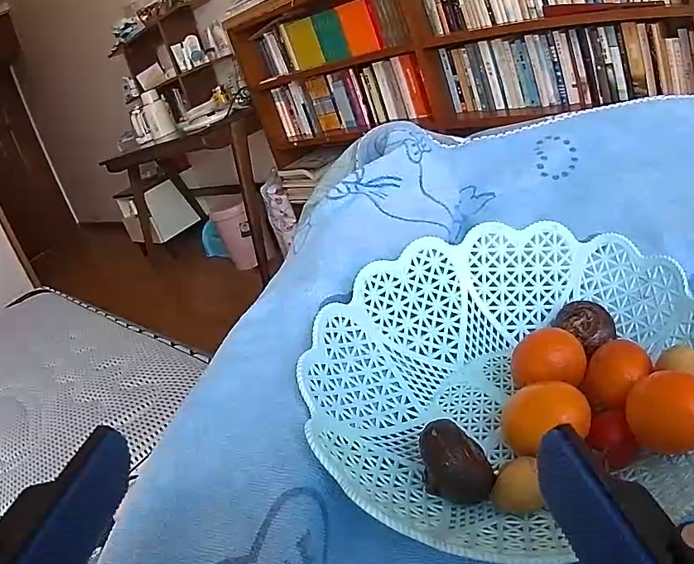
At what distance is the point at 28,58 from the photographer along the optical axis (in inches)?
154.00

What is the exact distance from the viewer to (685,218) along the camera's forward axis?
13.55 inches

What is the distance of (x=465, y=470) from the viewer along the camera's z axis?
197 mm

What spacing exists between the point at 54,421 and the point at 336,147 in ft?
4.706

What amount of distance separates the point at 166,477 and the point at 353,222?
0.735ft

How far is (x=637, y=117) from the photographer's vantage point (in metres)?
0.485

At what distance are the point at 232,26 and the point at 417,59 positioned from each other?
81.3cm

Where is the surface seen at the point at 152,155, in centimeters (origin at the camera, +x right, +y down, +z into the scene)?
(-95.0, -62.7, 232.8)

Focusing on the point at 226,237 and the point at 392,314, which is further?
the point at 226,237

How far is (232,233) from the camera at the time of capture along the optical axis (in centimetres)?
249.1

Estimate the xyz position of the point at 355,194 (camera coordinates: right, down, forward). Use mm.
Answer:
(7, -69, 400)

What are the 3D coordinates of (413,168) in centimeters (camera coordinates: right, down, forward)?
(5.6, -9.5, 41.7)

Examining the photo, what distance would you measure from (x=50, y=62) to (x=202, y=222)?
7.699 ft

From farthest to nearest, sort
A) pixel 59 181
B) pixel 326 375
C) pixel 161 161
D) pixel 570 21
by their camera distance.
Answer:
pixel 59 181
pixel 161 161
pixel 570 21
pixel 326 375

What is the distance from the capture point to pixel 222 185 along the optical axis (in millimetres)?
2904

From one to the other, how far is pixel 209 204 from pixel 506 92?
6.888 ft

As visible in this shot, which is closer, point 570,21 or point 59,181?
point 570,21

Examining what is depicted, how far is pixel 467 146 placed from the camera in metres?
0.555

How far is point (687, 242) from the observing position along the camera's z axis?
1.049 feet

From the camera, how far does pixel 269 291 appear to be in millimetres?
357

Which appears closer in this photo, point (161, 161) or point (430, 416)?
point (430, 416)

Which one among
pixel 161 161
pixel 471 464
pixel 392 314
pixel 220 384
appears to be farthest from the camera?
pixel 161 161

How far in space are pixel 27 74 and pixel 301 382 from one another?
17.989 ft
